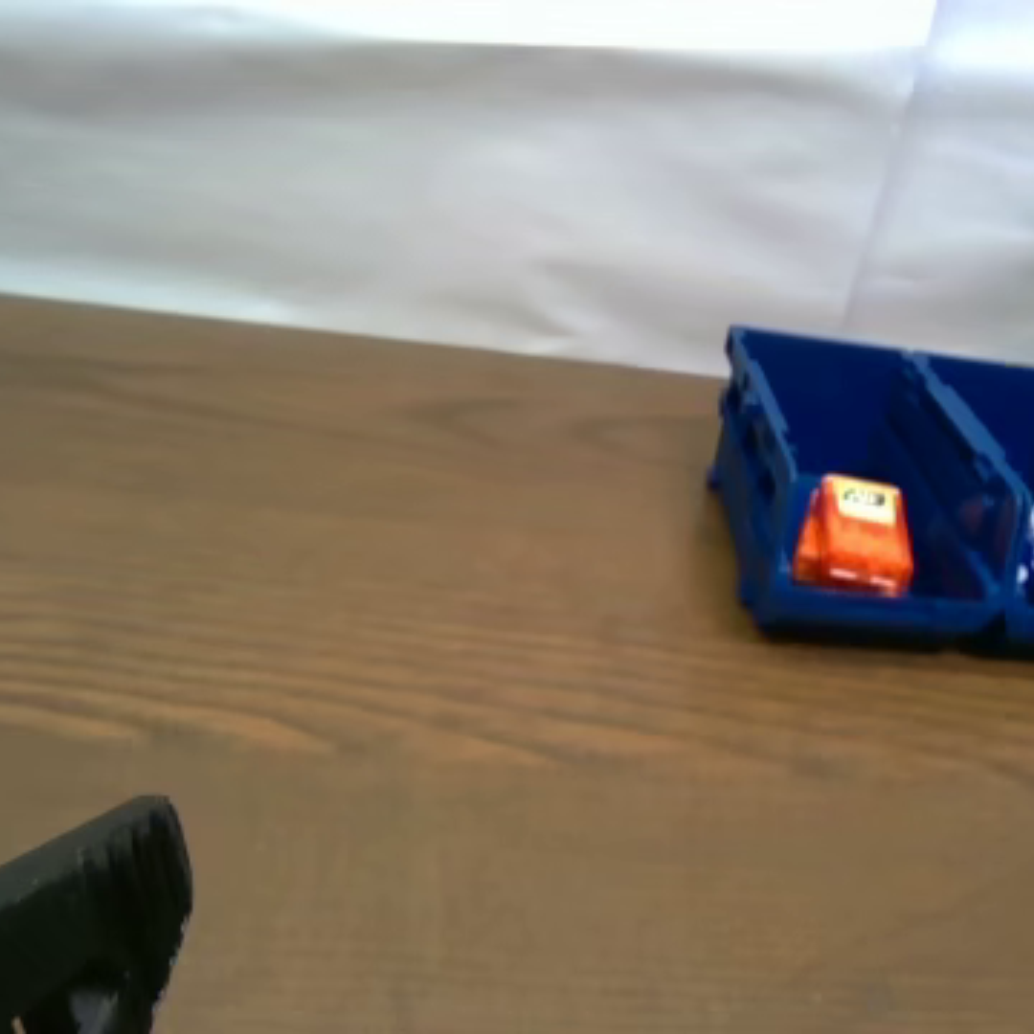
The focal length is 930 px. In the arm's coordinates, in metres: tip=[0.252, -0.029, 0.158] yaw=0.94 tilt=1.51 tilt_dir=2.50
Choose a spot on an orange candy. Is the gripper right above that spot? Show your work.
Orange candy: at (854, 538)
Spot straight below the gripper: below the image
Error right in the image ≈ 0.101 m
Error up in the image ≈ 0.272 m
Image right, in the arm's axes = (cos(yaw), sin(yaw)) = (cos(0.94), sin(0.94)) = (0.590, 0.808)
Image up, in the arm's axes = (-sin(yaw), cos(yaw)) = (-0.808, 0.590)
Move = error right × image right + error up × image up = 0.101 × (0.590, 0.808) + 0.272 × (-0.808, 0.590) = (-0.160, 0.242) m
Target = tip + move = (0.252, -0.029) + (-0.160, 0.242) = (0.092, 0.213) m
Distance to move = √((-0.160)² + 0.242²) = 0.290 m
Lined up (within 0.02 m)? 0.290 ≥ 0.02, so no
